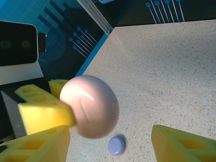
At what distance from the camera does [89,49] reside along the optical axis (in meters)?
0.764

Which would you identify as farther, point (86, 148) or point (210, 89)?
point (86, 148)

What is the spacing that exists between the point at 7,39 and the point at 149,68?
39.6 centimetres

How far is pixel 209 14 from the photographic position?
0.384m

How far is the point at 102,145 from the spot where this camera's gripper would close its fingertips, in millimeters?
348

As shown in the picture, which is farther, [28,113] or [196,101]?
[196,101]

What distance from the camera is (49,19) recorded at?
605 mm

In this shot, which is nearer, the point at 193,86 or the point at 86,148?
the point at 193,86

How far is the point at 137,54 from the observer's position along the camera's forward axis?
511mm

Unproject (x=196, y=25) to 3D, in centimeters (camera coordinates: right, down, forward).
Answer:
(27.8, -17.8, 41.2)

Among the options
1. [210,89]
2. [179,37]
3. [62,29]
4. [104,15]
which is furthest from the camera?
[104,15]

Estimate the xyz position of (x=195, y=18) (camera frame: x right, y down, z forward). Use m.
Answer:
(0.279, -0.204, 0.420)

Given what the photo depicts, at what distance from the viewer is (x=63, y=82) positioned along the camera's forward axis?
145mm

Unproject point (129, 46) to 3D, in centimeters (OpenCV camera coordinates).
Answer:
(9.1, -15.2, 56.5)

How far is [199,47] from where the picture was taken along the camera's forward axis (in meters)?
0.369

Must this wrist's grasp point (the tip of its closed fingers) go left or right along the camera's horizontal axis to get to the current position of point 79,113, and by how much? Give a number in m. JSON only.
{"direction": "left", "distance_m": 0.022}

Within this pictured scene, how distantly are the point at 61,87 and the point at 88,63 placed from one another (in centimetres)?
61.4

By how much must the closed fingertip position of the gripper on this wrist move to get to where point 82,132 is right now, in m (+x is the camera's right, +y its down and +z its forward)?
(-0.021, 0.003, 0.005)

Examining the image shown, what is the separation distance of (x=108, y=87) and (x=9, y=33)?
107 mm

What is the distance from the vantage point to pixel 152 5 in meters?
0.474

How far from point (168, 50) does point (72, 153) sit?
478mm

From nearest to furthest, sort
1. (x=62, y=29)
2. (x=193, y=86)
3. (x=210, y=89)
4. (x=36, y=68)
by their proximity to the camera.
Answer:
(x=36, y=68), (x=210, y=89), (x=193, y=86), (x=62, y=29)

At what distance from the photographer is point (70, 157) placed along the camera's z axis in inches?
18.03

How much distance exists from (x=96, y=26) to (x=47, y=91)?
27.16 inches

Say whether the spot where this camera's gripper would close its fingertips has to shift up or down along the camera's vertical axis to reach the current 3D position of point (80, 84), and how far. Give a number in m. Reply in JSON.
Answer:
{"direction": "up", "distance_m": 0.033}

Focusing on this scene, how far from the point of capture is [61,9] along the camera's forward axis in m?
0.621

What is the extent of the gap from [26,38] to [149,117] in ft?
1.079
